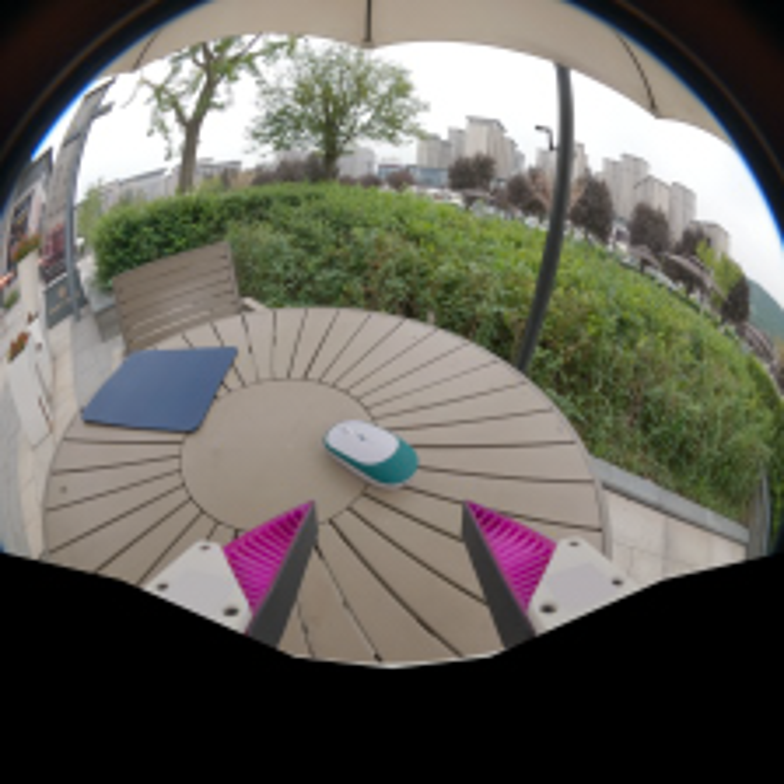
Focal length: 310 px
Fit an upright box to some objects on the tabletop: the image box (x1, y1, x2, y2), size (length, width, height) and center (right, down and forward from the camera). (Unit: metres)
white and teal computer mouse: [326, 420, 420, 486], [0.091, 0.050, 0.033], [-0.023, 0.065, 0.303] m

